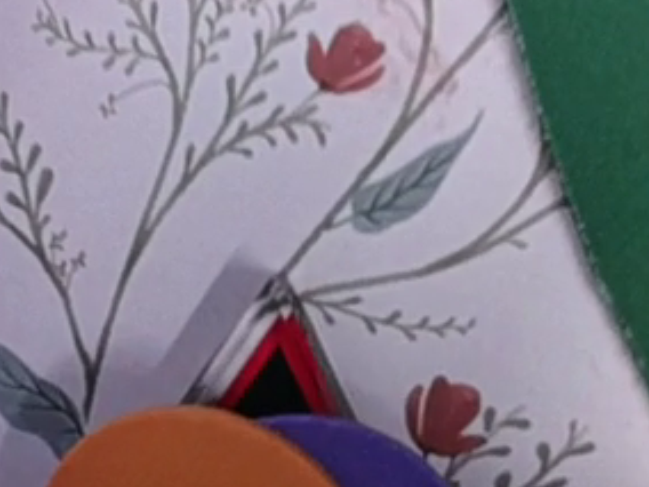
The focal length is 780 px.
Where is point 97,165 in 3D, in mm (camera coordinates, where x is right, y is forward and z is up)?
(-35, 116, 12)

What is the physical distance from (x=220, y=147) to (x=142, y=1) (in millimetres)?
27

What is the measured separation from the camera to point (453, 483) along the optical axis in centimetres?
10.7

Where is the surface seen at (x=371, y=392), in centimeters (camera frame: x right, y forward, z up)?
(0.7, 10.9, -2.1)

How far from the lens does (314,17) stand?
111 mm

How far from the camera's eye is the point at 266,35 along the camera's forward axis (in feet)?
0.367

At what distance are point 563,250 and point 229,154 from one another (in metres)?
0.050

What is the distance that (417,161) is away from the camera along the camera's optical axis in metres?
0.108

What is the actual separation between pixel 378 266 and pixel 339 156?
16mm

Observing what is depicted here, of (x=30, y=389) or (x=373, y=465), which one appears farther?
(x=30, y=389)

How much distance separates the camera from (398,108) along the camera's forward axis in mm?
109

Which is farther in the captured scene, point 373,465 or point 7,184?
point 7,184

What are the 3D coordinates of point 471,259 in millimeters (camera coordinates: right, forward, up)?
(20, 107, -2)

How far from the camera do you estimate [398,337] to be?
109mm

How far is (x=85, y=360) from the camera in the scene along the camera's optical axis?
0.117 meters

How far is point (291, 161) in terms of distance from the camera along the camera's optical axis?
0.365 feet

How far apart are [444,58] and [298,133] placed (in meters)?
0.023

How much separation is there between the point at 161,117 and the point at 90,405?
0.046 m

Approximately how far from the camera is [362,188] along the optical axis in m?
0.109
